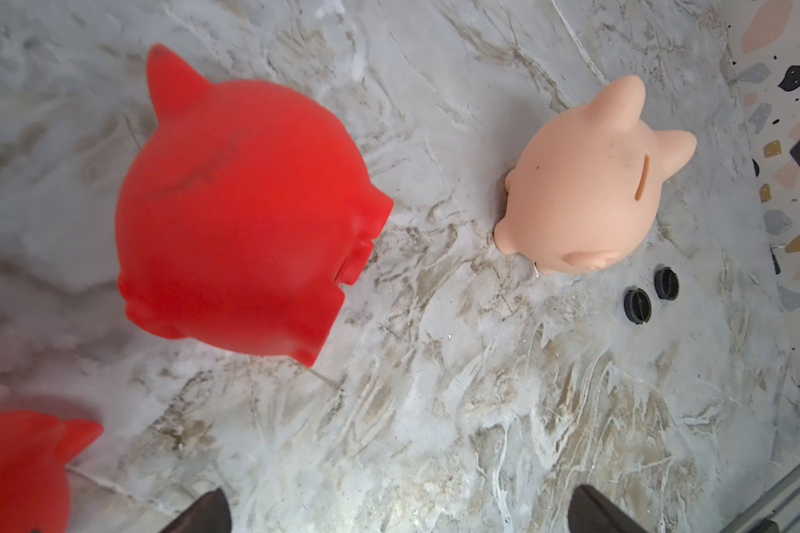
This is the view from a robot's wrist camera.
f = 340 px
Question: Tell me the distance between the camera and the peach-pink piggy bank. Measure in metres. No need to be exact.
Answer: about 0.22 m

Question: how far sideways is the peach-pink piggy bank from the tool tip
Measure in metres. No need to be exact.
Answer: right 0.12 m

